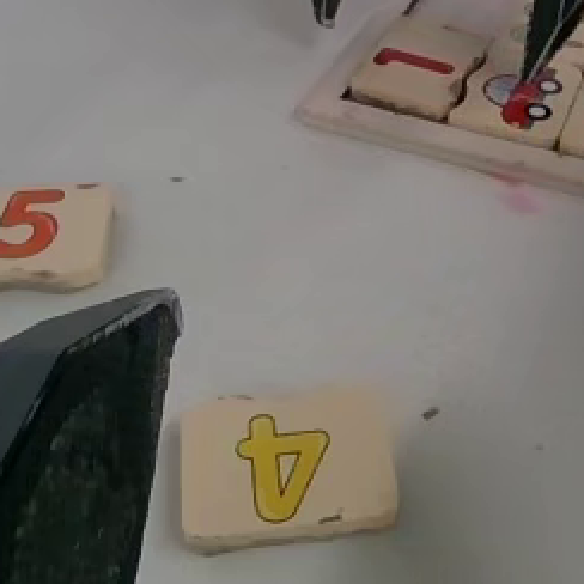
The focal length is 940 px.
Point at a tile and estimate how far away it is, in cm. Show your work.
Position in the image: (274, 470)
Edge pixels: (181, 480), (390, 454)
Size in pixels = sqrt((390 - 181)**2 + (480 - 454)**2) = 211 px
Real size ~ 3.5 cm
Distance = focal length * real size / size in pixels = 940 * 3.5 / 211 = 15.6 cm
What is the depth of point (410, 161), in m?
0.225
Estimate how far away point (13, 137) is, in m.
0.224
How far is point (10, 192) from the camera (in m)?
0.204
